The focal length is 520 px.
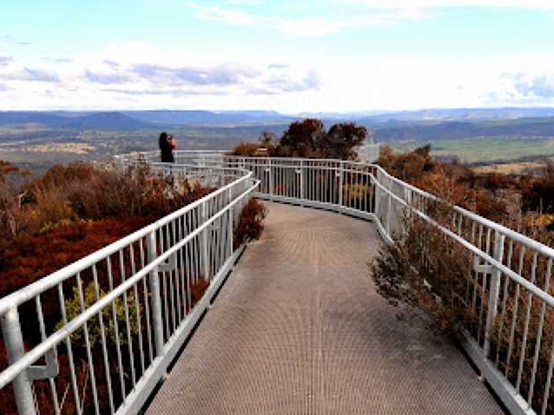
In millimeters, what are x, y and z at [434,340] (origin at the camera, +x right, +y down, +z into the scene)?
(1454, 1231, 4744)

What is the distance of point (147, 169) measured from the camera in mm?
10554

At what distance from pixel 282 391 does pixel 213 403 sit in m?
0.51

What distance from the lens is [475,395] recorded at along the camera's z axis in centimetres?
376

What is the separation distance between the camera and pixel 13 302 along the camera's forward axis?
2198 mm

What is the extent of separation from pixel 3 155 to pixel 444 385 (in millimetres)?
74755

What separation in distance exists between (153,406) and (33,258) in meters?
3.91

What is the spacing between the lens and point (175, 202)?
8.71 meters

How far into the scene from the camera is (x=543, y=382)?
3.69 meters

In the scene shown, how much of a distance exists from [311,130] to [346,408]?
20278 millimetres

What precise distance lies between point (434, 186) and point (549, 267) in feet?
9.90

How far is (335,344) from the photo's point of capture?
15.3 ft

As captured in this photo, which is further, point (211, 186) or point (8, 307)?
point (211, 186)

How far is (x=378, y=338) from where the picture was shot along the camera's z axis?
15.8 feet

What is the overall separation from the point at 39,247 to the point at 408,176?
1300 cm

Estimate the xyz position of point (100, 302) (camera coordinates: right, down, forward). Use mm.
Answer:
(-974, 530, 2916)

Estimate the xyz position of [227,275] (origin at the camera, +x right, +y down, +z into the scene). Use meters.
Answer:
(-0.66, 0.91, 7.02)

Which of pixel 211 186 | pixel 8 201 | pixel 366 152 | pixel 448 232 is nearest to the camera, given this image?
pixel 448 232

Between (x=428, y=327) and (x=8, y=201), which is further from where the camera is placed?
(x=8, y=201)

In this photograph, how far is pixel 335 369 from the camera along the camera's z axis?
13.8 ft

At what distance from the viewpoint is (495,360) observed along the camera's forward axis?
13.1 ft

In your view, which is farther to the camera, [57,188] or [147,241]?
[57,188]

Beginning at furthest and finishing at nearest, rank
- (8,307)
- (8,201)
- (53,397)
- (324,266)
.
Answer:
1. (8,201)
2. (324,266)
3. (53,397)
4. (8,307)
